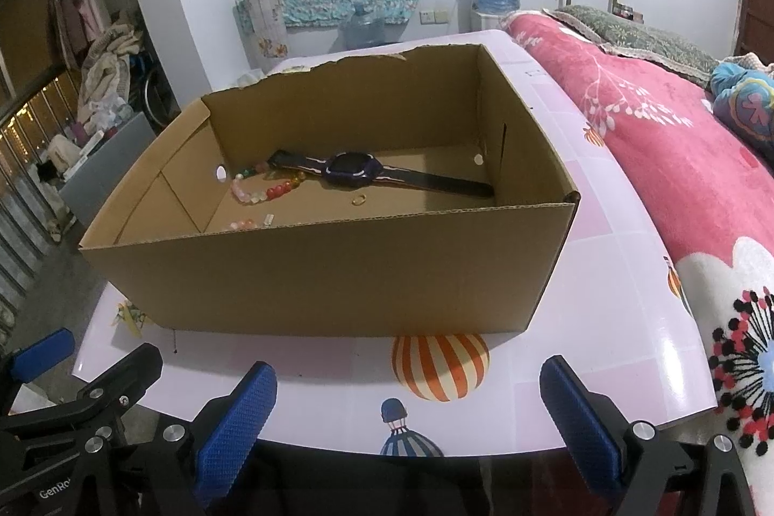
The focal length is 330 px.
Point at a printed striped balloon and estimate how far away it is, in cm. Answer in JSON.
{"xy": [446, 367], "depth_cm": 19.8}
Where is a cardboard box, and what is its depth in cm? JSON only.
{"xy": [410, 260], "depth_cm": 14.2}
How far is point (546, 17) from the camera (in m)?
0.590
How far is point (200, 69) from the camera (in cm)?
126.2
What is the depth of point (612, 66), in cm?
41.1
